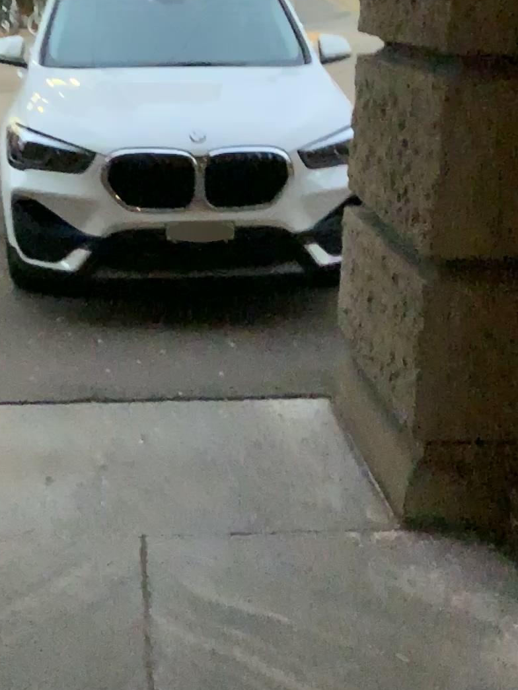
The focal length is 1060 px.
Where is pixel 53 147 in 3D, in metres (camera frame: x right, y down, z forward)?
(-0.93, -0.89, 4.73)

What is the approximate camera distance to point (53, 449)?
347 cm

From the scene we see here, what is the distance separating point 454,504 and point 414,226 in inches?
31.0

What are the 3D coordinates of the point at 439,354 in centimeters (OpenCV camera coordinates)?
(48, 3, 284)

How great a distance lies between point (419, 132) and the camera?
2.82 m

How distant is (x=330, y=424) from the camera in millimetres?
3723

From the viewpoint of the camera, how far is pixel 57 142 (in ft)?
15.5

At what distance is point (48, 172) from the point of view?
4.74m

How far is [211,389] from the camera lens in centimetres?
405

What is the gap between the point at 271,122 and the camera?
477 centimetres

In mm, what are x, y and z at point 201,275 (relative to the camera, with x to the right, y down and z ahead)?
(-270, -325, 4962)

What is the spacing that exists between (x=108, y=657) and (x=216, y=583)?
1.34ft

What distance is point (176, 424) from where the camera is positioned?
371 centimetres

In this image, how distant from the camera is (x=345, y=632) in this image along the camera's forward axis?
8.22ft
